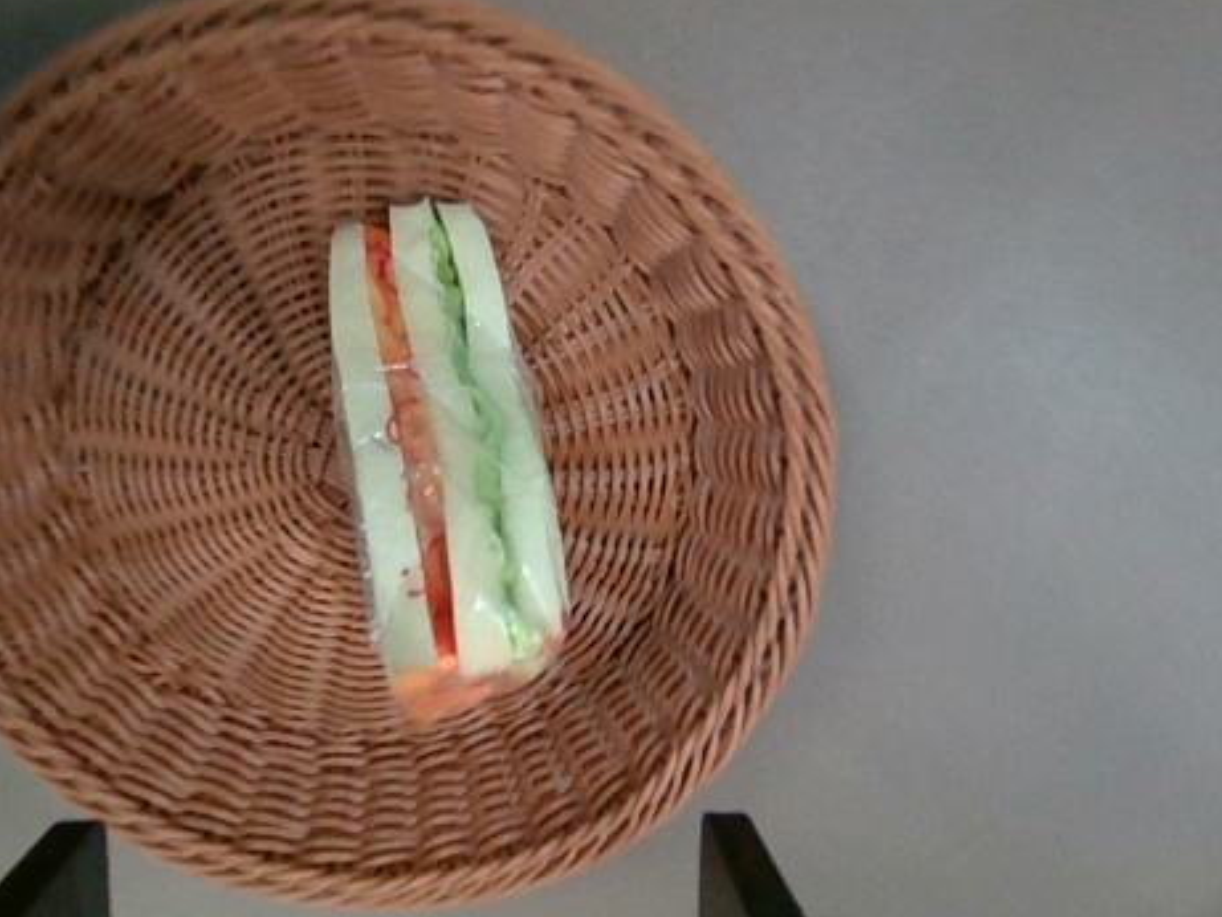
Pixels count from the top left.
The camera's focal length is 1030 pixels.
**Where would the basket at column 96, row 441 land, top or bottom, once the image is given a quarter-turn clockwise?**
top

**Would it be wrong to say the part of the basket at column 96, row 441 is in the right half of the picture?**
yes

